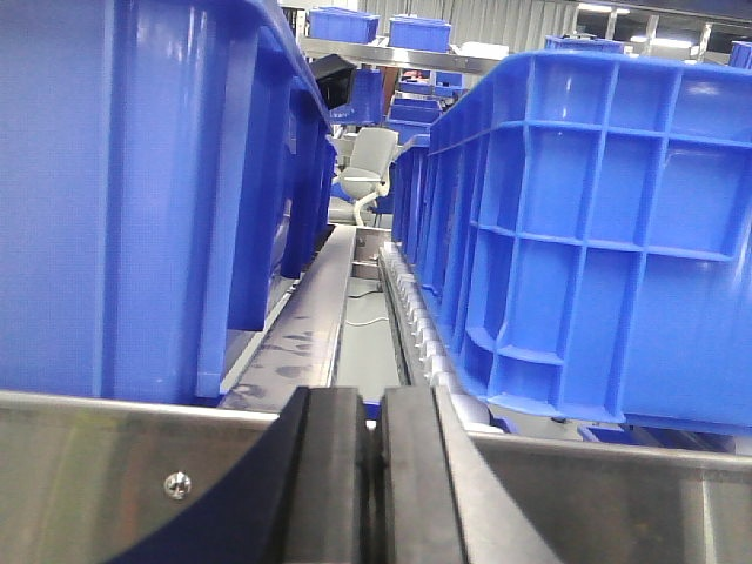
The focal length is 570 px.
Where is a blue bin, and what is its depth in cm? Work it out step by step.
Pixel: (606, 263)
Edge pixels: (584, 53), (584, 418)
Apparent size = 418 - 53 = 365 px
Real size: about 15.5 cm
Distance = focal length * real size / apparent size = 570 * 15.5 / 365 = 24.2 cm
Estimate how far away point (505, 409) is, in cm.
26.7
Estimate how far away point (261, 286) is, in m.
0.348
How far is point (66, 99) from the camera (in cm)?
19.1
